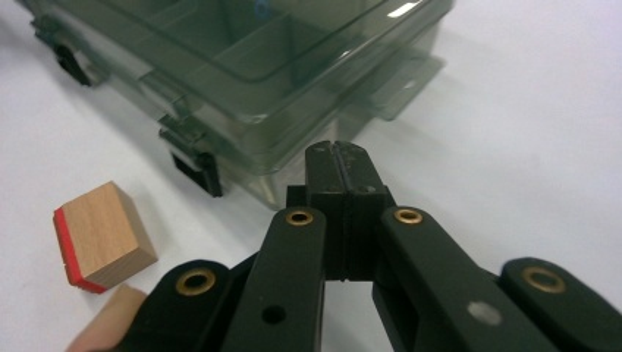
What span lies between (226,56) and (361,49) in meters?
0.052

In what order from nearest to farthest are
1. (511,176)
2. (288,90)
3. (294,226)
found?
1. (294,226)
2. (288,90)
3. (511,176)

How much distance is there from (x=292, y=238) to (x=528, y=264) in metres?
0.046

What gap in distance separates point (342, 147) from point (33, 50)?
22.8cm

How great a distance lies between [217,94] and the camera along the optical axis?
100mm

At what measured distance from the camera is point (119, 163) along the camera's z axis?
14.8cm

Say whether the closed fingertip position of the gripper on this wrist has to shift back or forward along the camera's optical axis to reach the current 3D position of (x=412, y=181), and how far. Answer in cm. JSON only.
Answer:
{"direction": "forward", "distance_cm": 2.3}

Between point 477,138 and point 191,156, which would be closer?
point 191,156

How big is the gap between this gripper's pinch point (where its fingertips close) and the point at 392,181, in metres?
0.036

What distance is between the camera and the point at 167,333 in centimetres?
4.9

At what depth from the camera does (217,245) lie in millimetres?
122

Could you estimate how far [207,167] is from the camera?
12.0 cm

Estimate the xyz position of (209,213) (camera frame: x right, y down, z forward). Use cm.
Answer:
(-4.2, 1.6, 13.1)

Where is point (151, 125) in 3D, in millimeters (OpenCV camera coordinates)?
(-81, -25, 161)

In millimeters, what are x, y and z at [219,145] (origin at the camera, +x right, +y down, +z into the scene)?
(-31, -10, 110)

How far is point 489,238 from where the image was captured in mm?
119

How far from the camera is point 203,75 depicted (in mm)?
108

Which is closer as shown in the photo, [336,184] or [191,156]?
[336,184]

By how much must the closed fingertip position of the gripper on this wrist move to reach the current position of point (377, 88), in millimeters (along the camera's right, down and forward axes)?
(17, -39, 8)

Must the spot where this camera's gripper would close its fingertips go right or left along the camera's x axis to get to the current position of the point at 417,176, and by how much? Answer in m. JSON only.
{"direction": "right", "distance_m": 0.037}

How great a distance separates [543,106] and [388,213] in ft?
0.436

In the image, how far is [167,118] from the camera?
116mm

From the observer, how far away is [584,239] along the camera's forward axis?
117mm

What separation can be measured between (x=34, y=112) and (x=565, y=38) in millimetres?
303

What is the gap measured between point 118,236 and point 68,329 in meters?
0.035

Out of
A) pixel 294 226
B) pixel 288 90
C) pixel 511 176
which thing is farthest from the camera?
pixel 511 176
